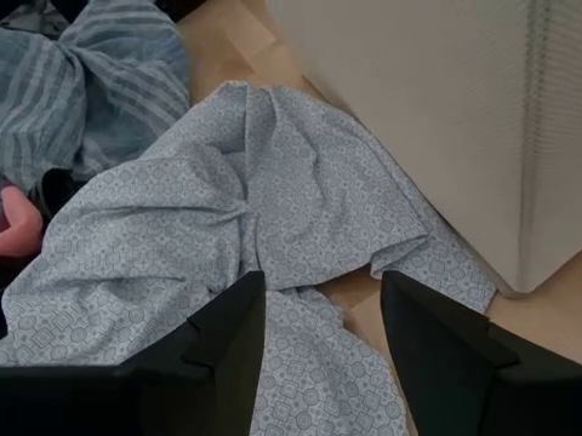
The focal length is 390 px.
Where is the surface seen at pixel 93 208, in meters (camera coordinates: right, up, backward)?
(-0.121, 0.006, -0.239)

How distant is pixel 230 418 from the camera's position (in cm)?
6.9

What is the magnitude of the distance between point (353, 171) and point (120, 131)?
285 millimetres

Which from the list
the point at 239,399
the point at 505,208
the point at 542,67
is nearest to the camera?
the point at 239,399

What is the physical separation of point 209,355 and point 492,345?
0.05 metres

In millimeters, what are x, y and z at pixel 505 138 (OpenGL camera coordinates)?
(68, 25, -127)

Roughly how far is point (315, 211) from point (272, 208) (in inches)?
1.16

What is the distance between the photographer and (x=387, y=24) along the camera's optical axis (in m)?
0.16

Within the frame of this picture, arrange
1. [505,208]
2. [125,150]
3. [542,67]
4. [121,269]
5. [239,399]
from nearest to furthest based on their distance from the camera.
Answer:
[239,399] → [542,67] → [505,208] → [121,269] → [125,150]

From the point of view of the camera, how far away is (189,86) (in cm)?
44.8

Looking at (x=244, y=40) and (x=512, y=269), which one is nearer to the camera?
(x=512, y=269)

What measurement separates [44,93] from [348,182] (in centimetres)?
35.5

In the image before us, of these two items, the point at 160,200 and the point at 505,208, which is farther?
the point at 160,200

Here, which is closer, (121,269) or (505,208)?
(505,208)

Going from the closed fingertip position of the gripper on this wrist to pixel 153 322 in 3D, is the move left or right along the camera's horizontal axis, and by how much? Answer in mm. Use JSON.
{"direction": "left", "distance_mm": 75}

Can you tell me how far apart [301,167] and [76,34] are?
405mm

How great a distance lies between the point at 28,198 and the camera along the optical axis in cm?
27.3

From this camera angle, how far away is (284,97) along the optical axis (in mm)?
301

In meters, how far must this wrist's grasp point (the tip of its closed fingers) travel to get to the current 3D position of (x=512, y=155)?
0.08

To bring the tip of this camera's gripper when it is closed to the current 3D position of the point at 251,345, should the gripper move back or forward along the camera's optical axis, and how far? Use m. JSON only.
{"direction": "back", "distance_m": 0.025}

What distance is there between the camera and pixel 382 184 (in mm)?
247

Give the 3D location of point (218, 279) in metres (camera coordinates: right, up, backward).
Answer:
(-0.040, -0.034, -0.220)

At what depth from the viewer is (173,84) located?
1.379 ft

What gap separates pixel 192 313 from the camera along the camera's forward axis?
0.673 ft

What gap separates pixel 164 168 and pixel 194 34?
0.38 meters

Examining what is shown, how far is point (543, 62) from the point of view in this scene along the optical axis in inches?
3.90

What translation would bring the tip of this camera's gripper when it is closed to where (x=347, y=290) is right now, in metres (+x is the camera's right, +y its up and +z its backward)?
(0.025, -0.025, -0.130)
